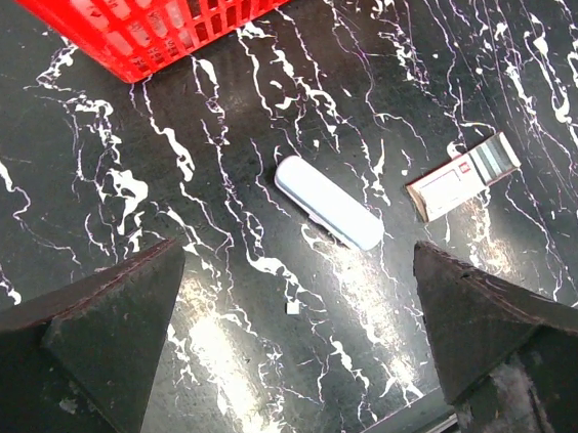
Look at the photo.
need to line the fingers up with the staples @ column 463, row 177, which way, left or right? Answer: Right.
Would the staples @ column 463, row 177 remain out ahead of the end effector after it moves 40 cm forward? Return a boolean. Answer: False
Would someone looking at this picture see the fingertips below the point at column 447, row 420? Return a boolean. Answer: False.
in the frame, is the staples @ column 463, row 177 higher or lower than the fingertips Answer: Higher.
